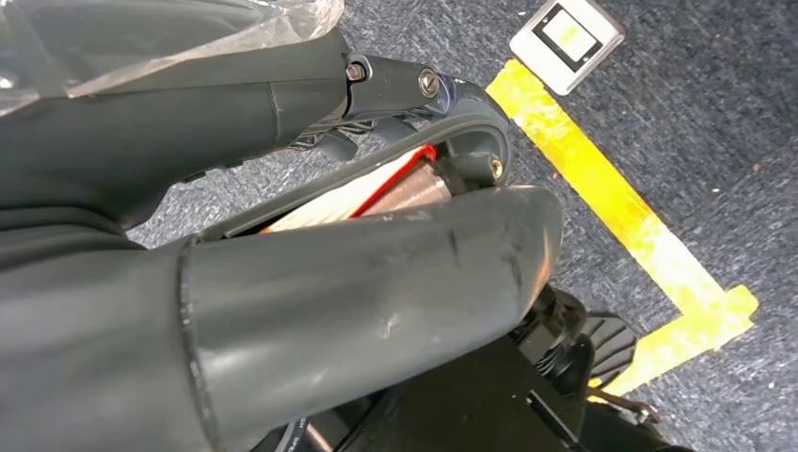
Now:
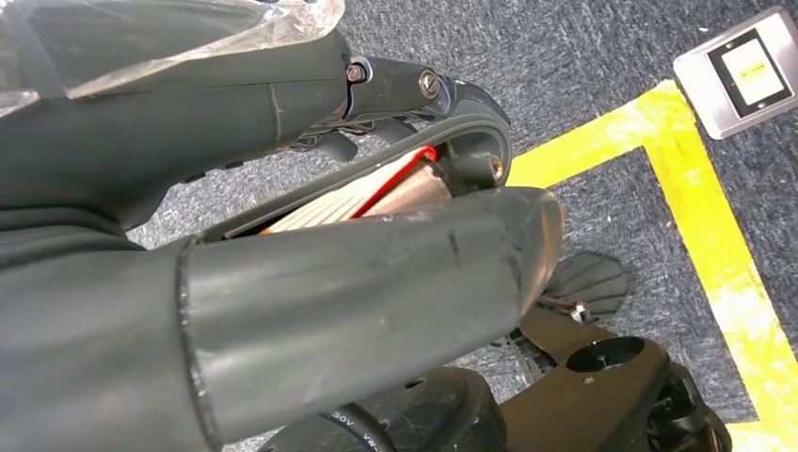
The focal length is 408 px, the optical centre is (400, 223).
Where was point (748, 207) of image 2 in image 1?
[608, 141]
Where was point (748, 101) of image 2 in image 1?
[575, 58]
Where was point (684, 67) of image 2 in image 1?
[520, 45]
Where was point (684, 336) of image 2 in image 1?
[602, 265]
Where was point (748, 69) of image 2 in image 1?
[565, 33]
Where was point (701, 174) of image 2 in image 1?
[564, 126]
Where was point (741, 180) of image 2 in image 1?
[594, 121]
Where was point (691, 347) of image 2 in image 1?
[610, 272]
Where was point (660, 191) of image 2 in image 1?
[538, 151]
